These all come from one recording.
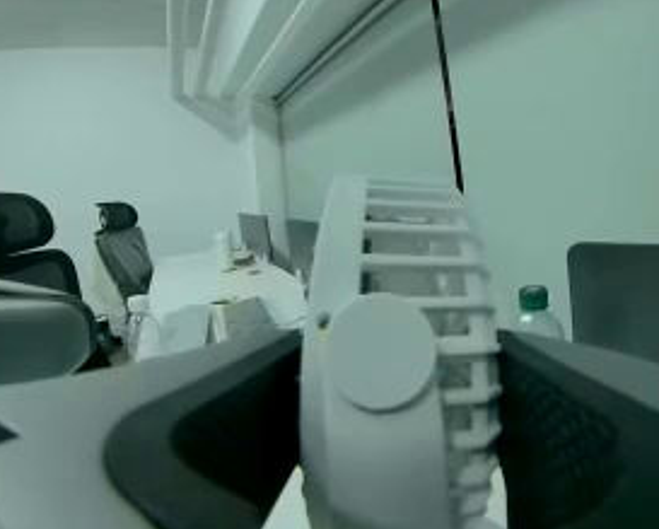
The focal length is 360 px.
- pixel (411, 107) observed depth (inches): 43
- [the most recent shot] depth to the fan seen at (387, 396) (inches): 3
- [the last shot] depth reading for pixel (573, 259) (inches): 16
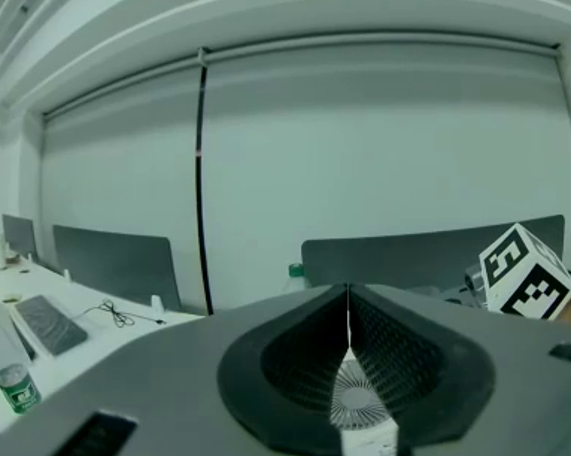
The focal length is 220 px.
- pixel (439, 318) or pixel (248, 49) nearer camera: pixel (439, 318)
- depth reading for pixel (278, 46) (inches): 30
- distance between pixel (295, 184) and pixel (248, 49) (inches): 25
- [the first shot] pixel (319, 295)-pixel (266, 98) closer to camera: pixel (319, 295)
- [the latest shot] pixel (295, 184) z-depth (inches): 33
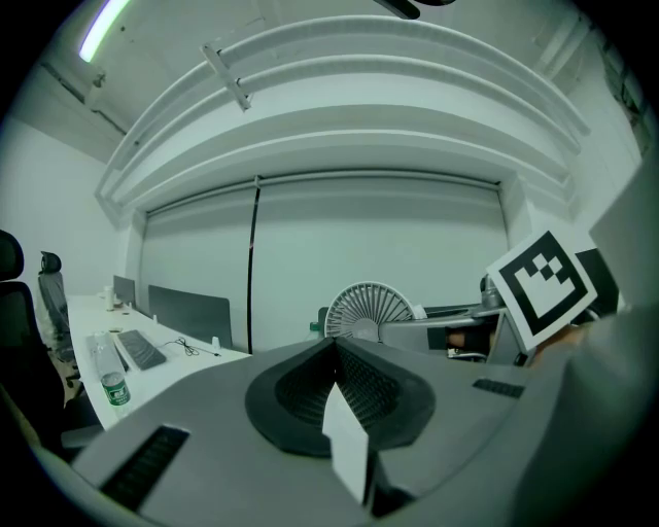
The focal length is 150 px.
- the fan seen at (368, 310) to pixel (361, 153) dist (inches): 35
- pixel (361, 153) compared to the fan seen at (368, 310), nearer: fan seen at (368, 310)
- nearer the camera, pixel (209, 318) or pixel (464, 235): pixel (209, 318)
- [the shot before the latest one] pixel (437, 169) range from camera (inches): 27
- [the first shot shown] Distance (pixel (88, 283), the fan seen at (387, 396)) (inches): 131
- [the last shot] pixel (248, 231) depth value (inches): 38
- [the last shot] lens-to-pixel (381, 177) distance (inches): 34
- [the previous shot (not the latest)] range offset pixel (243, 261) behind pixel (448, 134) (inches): 13
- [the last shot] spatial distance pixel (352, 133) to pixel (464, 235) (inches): 35
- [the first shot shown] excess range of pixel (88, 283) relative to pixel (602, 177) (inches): 88
